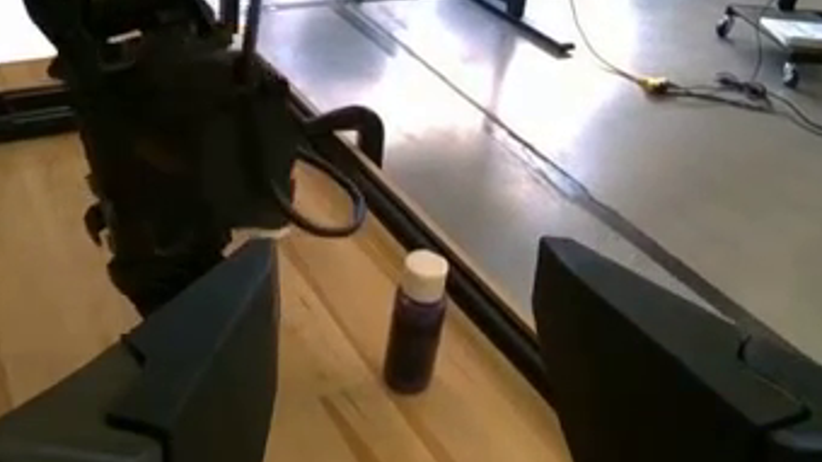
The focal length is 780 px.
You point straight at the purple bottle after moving 1.4 in to the right and 8.0 in down.
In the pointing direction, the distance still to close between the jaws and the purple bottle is 12.7 in.
